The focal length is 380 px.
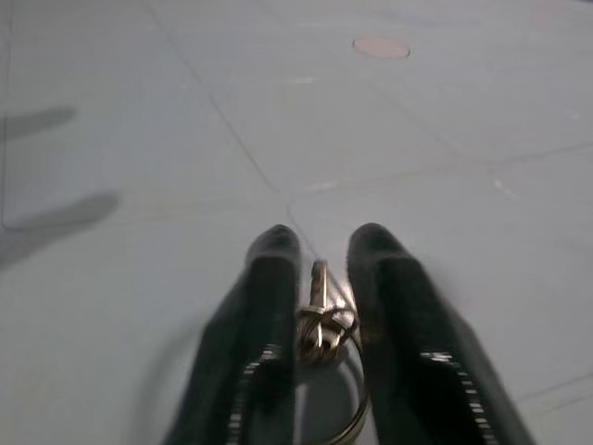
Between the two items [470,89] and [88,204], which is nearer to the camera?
[88,204]

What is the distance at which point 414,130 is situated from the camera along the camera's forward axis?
0.214 m

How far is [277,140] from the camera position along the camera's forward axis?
0.643 ft

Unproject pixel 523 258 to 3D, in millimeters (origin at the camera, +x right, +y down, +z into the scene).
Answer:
(90, 16, 149)

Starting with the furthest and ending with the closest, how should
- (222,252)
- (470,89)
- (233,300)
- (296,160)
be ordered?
(470,89)
(296,160)
(222,252)
(233,300)

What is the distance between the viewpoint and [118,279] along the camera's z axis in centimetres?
12.8

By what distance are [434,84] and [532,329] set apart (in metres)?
0.187

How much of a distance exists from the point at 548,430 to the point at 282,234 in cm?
8.9

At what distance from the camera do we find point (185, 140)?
0.622 feet

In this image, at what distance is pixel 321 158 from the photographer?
187 millimetres

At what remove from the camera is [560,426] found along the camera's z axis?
0.339 feet

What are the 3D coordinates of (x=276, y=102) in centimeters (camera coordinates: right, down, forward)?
(-1.1, -6.9, 22.4)

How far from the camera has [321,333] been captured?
4.48 inches

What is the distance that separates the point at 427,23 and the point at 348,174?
26.0 centimetres

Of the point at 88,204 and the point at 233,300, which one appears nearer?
the point at 233,300

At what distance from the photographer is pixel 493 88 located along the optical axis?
26.3cm

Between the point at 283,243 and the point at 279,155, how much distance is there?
102 mm
